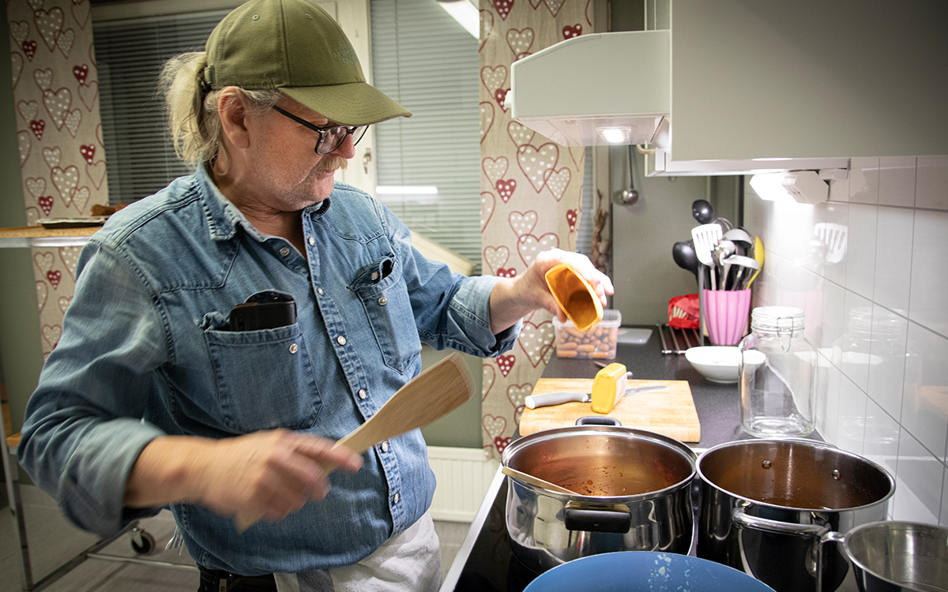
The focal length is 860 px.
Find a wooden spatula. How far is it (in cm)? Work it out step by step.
Position in the image: (408, 409)
Opposite edges: (237, 525), (466, 369)
Size in the image = √((466 − 237)² + (525 − 369)²) = 277 px
Physical size ≈ 31.4 cm
Depth = focal length × physical size / size in the image = 860 × 31.4 / 277 = 97.5 cm
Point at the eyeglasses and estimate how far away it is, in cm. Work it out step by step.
Position in the image: (329, 133)
Opposite edges: (273, 107), (359, 140)
Size in the image = √((359 − 273)² + (140 − 107)²) = 92 px
Physical size ≈ 11.8 cm
Depth = focal length × physical size / size in the image = 860 × 11.8 / 92 = 110.3 cm
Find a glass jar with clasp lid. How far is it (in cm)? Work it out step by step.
Position in the image: (776, 374)
Opposite edges: (776, 306), (778, 436)
Size in the image = √((778 − 776)² + (436 − 306)²) = 130 px
Physical size ≈ 21.9 cm
Depth = focal length × physical size / size in the image = 860 × 21.9 / 130 = 144.9 cm
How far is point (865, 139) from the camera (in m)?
0.847
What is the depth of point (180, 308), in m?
1.035
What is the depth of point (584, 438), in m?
1.139
